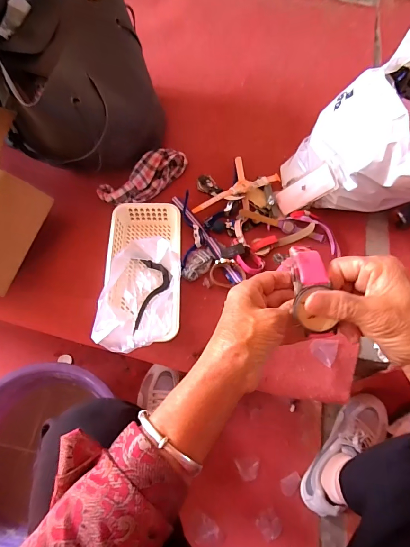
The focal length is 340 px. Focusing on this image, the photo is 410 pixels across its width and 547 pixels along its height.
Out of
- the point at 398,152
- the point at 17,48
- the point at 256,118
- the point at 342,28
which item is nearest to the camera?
the point at 398,152

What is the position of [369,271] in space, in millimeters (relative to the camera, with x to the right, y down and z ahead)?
(128, -2, 263)

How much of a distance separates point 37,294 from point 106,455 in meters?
0.451

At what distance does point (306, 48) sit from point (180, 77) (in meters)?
0.397

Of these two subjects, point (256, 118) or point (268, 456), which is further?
point (256, 118)

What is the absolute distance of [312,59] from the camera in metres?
0.967

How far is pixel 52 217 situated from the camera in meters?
0.636

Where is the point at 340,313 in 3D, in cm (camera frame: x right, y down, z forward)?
(9.9, 2.9, 24.6)

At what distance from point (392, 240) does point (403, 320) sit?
521mm

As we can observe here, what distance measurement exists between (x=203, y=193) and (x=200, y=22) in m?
0.678

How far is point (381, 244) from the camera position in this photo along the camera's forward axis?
68.8 cm

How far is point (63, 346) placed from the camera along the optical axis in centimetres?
75.3

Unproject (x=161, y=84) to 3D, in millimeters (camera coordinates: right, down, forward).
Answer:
(-113, -492, 873)

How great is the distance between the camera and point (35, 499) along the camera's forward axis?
0.918 ft

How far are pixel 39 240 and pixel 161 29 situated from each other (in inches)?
31.55

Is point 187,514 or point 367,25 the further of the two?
point 367,25

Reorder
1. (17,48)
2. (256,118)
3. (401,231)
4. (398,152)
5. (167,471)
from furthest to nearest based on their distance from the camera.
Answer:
(256,118), (401,231), (17,48), (398,152), (167,471)

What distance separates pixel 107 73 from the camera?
0.631 m

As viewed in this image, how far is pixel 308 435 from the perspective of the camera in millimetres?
696

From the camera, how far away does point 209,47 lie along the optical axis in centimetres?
97.8

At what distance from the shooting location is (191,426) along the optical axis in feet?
0.798

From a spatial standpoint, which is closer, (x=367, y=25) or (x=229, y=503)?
(x=229, y=503)

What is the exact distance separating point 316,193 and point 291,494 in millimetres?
584
